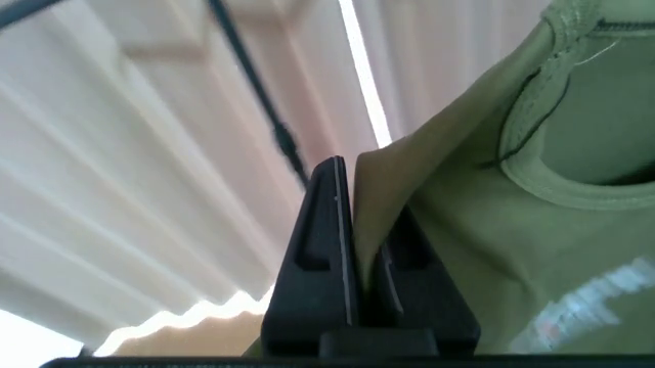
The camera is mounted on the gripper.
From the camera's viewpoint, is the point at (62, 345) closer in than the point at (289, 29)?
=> no
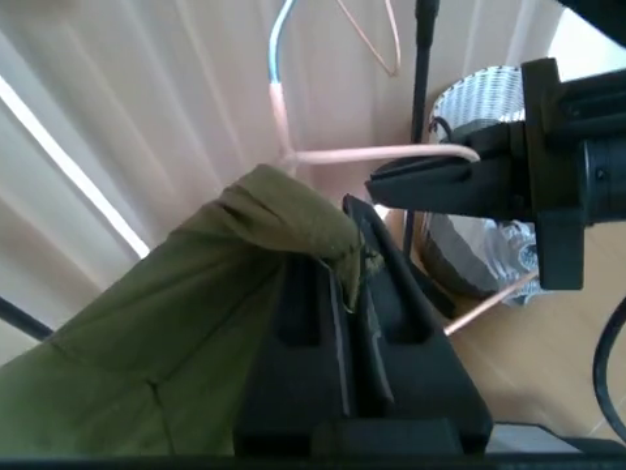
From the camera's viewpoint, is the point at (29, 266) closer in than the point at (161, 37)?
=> no
